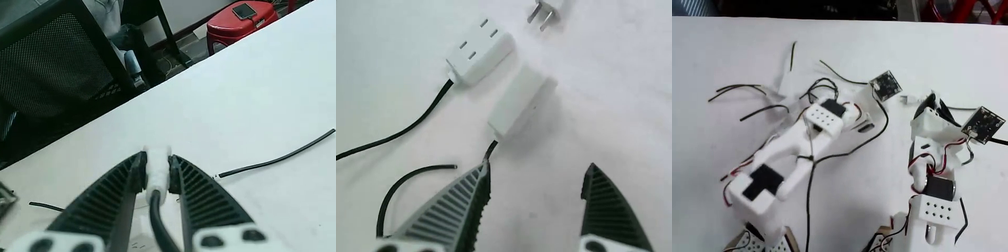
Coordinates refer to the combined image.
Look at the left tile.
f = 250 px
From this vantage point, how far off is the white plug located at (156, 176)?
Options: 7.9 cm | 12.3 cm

12.3 cm

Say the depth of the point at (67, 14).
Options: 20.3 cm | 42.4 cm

42.4 cm

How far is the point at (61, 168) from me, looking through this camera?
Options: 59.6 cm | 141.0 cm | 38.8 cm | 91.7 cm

38.8 cm

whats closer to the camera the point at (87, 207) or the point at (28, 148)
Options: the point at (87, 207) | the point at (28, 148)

the point at (87, 207)

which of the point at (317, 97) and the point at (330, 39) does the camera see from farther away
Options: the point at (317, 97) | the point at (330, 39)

the point at (330, 39)

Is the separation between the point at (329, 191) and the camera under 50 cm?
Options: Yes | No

Yes

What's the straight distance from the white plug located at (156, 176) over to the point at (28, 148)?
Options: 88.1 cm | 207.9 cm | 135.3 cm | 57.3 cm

57.3 cm

